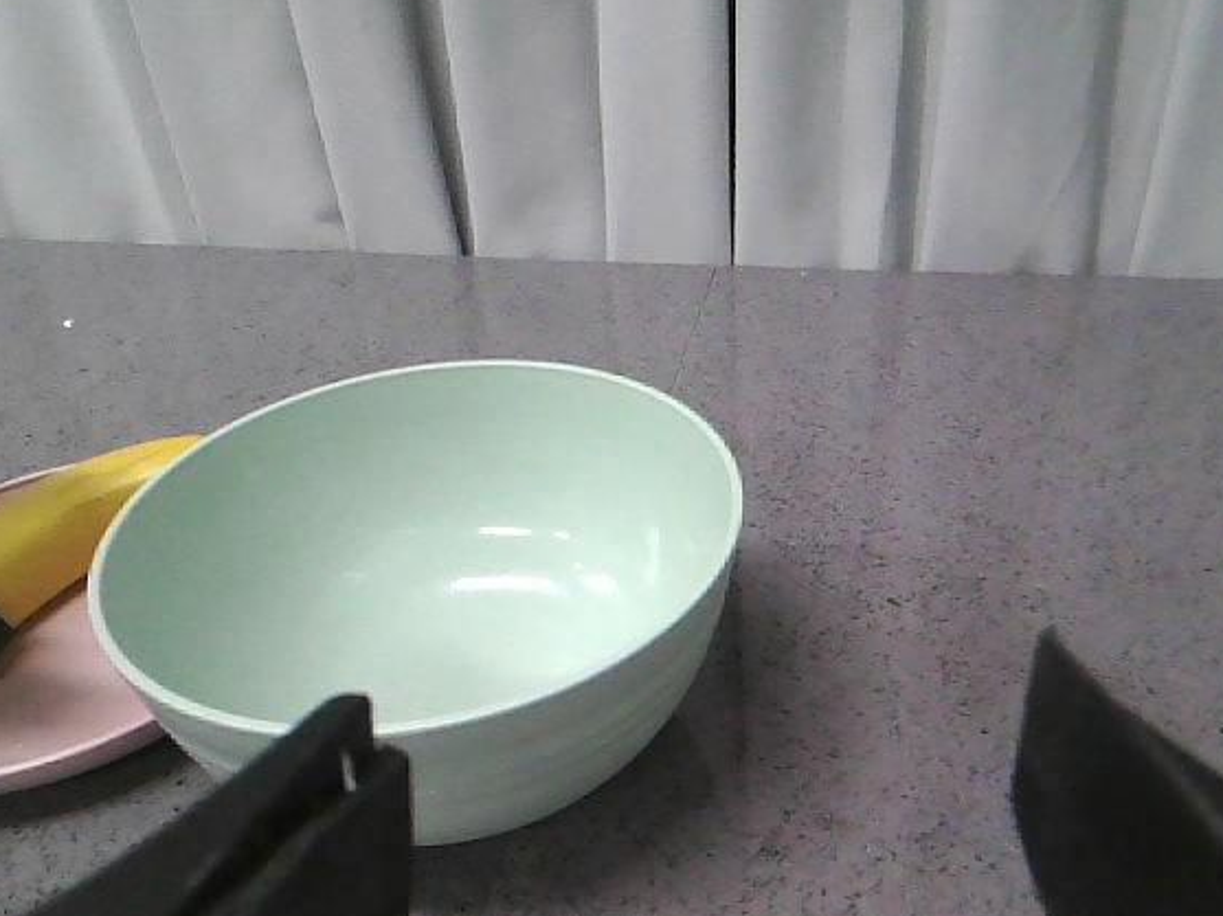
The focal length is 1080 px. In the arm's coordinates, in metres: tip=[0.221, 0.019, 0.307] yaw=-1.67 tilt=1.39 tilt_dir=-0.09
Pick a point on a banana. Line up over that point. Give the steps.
Banana: pixel (47, 523)
Going straight down, the gripper lands: below the image
Error right in the image ~ -0.282 m
Error up in the image ~ 0.299 m
Image right, in the arm's axes = (cos(yaw), sin(yaw)) = (cos(-1.67), sin(-1.67)) = (-0.099, -0.995)
Image up, in the arm's axes = (-sin(yaw), cos(yaw)) = (0.995, -0.099)
Move = error right * image right + error up * image up = -0.282 * (-0.099, -0.995) + 0.299 * (0.995, -0.099) = (0.325, 0.251) m
New position = tip + move = (0.221, 0.019) + (0.325, 0.251) = (0.546, 0.270) m
Distance to move = sqrt(0.325**2 + 0.251**2) = 0.411 m
Lined up before moving (within 0.02 m)? 0.411 >= 0.02, so no
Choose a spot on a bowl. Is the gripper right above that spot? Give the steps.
Bowl: pixel (481, 545)
Going straight down, the gripper lands: below the image
Error right in the image ~ -0.095 m
Error up in the image ~ 0.274 m
Image right, in the arm's axes = (cos(yaw), sin(yaw)) = (cos(-1.67), sin(-1.67)) = (-0.099, -0.995)
Image up, in the arm's axes = (-sin(yaw), cos(yaw)) = (0.995, -0.099)
Move = error right * image right + error up * image up = -0.095 * (-0.099, -0.995) + 0.274 * (0.995, -0.099) = (0.282, 0.067) m
New position = tip + move = (0.221, 0.019) + (0.282, 0.067) = (0.503, 0.086) m
Distance to move = sqrt(0.282**2 + 0.067**2) = 0.290 m
Lined up (within 0.02 m)? 0.290 >= 0.02, so no
